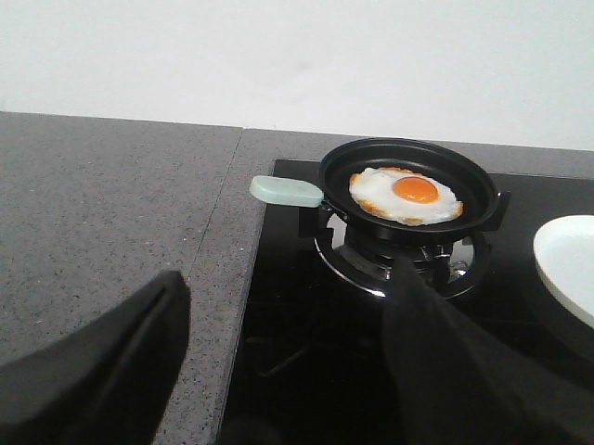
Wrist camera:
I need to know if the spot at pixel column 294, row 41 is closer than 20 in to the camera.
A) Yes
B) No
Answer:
B
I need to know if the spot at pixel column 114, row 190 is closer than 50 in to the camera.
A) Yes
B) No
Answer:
A
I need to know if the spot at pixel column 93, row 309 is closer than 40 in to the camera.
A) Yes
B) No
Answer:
A
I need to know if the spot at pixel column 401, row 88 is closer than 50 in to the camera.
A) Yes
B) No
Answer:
A
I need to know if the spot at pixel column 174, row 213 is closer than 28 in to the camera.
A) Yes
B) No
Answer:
A
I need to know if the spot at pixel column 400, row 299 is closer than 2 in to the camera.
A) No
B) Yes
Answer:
A
